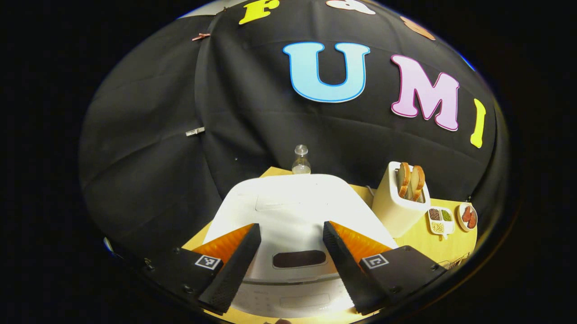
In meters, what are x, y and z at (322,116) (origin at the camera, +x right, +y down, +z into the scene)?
(0.125, -0.204, 0.500)

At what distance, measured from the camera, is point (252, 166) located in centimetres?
75.5

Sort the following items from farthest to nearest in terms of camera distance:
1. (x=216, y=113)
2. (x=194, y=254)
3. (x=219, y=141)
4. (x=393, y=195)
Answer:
1. (x=219, y=141)
2. (x=216, y=113)
3. (x=393, y=195)
4. (x=194, y=254)

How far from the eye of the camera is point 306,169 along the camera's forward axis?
46.7 cm

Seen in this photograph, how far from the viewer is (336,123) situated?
1.625ft

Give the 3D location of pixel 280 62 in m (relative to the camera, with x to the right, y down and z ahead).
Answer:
(-0.033, -0.452, 0.429)

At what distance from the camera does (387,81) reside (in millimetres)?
330

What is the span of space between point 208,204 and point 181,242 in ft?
1.269

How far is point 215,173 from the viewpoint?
2.532 ft

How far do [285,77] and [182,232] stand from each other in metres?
1.093

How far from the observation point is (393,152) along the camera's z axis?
0.455m

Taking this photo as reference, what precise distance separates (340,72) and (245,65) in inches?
15.46

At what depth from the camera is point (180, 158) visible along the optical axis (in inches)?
23.09

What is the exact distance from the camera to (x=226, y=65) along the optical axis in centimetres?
47.5

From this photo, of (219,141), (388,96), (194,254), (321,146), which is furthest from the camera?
(219,141)

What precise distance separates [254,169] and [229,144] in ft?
0.679

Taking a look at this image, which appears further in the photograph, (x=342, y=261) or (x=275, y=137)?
(x=275, y=137)

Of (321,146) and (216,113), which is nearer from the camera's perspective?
(321,146)

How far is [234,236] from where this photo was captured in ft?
0.381

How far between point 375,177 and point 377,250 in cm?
55.3

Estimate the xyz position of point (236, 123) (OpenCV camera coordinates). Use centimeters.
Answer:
(-25.4, -22.2, 63.8)

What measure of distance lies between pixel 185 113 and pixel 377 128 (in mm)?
864
